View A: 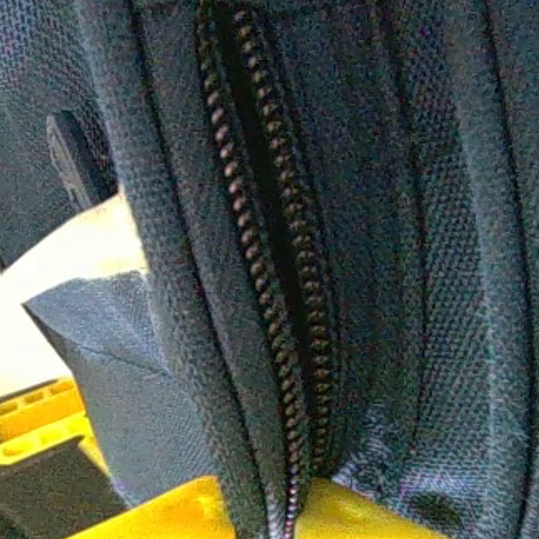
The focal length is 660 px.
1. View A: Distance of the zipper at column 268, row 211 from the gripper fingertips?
1.8 inches
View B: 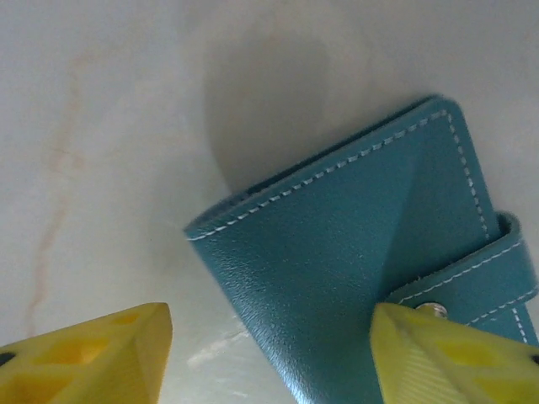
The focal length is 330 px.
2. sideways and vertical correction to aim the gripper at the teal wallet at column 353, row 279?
0.9 inches right, 0.5 inches up
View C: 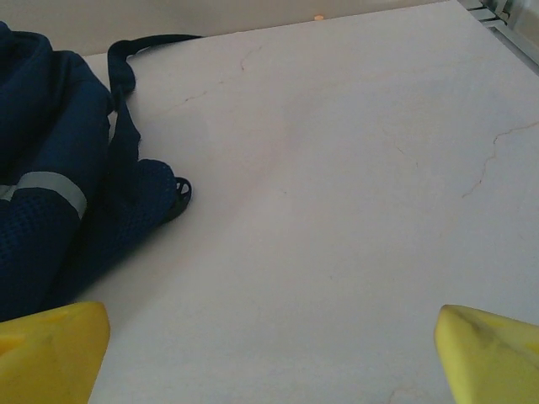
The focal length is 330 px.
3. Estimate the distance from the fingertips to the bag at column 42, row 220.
5.2 inches
